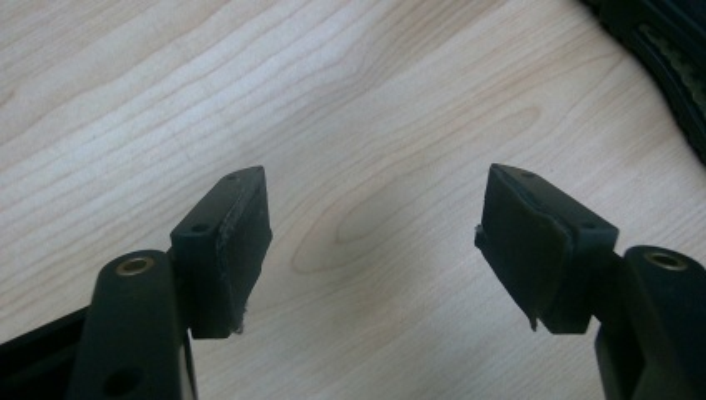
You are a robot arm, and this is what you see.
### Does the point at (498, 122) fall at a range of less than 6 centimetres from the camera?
no

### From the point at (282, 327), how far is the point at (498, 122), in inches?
That's roughly 5.0 inches.

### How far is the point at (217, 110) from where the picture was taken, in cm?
Around 15.4 centimetres.

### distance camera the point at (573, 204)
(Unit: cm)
About 8.1 centimetres.

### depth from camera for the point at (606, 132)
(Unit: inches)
Estimated at 6.2 inches.

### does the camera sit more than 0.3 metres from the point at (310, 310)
no

